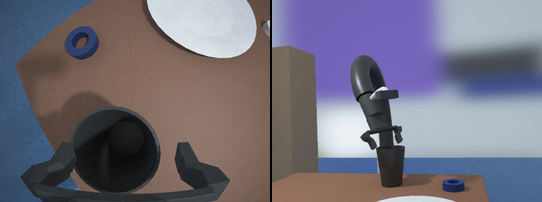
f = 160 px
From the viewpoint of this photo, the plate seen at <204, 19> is 248 mm away.
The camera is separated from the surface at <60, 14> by 1100 mm.
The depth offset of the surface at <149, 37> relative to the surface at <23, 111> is -778 mm.
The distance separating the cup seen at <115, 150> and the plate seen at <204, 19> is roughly 281 mm.
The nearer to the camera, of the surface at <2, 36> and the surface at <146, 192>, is the surface at <146, 192>.
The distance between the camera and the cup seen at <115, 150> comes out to 235 mm.
